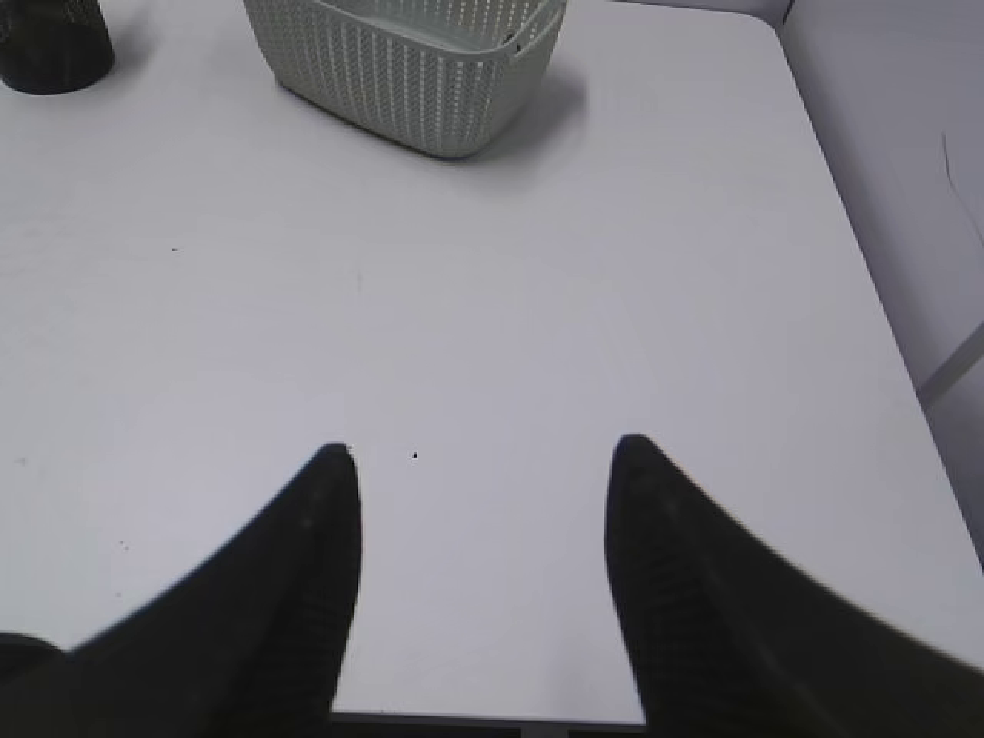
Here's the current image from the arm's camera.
Tell me the along-axis distance from the gripper's tips to the basket located at x=432, y=76.
Answer:
38.3 cm
how much to nudge the hand left or right for the basket located at x=432, y=76
Answer:
left 2.6 cm
State the up/down offset of the basket located at x=432, y=76 from the gripper's pointing line in the gripper's own frame.
Answer:
up 3.0 cm
